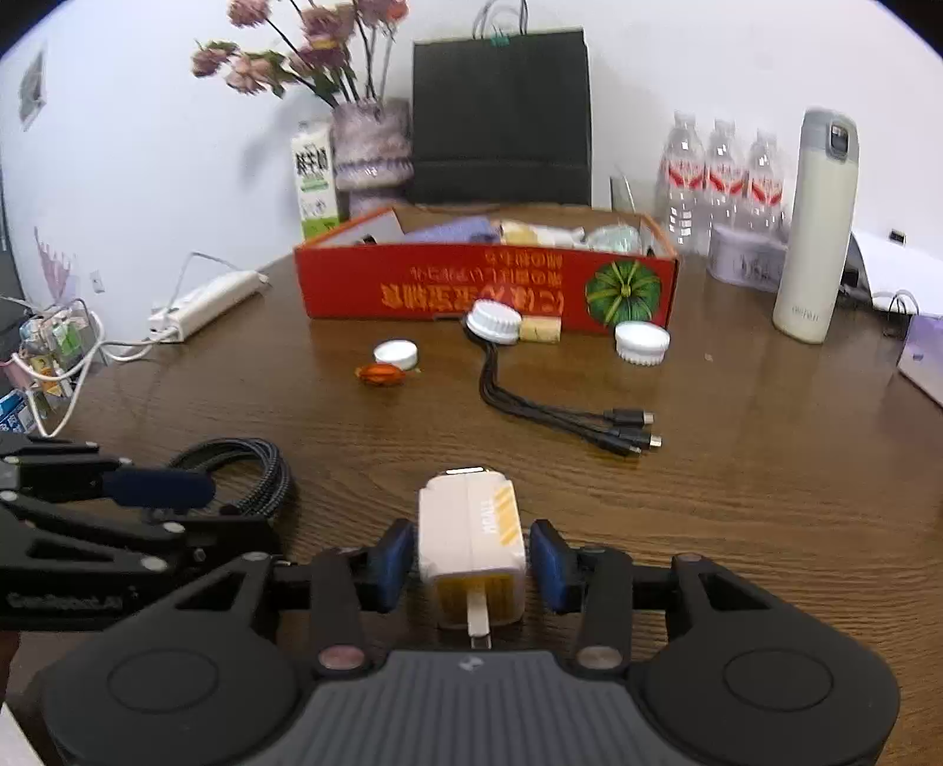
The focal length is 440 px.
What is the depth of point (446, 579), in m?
0.112
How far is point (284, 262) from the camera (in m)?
0.605
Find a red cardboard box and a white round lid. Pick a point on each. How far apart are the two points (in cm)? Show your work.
Red cardboard box: at (348, 277), depth ≈ 35.2 cm
White round lid: at (493, 320), depth ≈ 31.0 cm
Offset in the image plane ≈ 13.2 cm
Depth offset = 35.2 - 31.0 = 4.2 cm
Total distance = √(offset in the image plane² + depth offset²) = √(13.2² + 4.2²) = 13.9 cm
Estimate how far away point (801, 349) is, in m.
0.320
